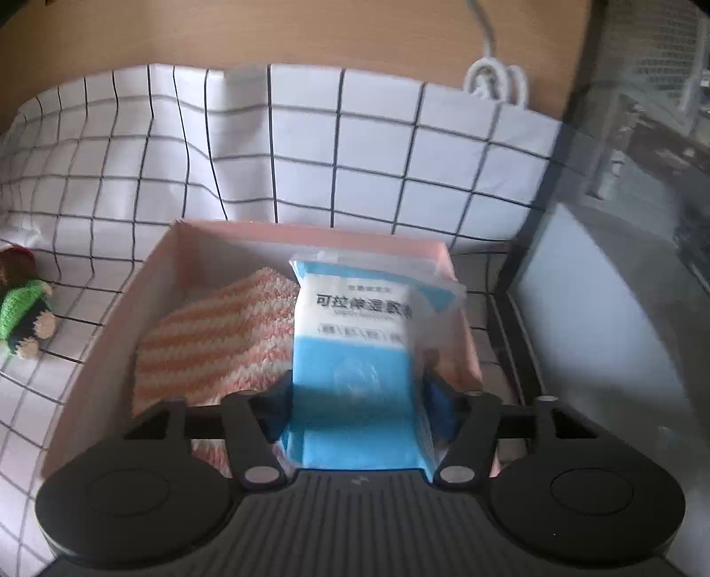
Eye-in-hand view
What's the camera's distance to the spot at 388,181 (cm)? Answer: Roughly 23.8 cm.
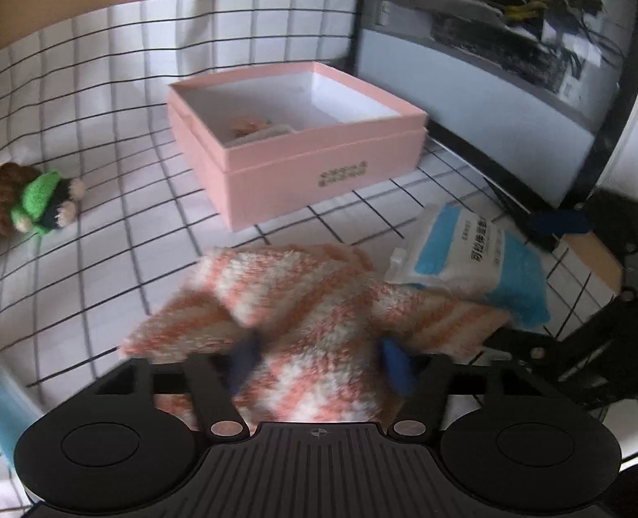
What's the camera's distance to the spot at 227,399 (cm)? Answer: Roughly 7.0 cm.
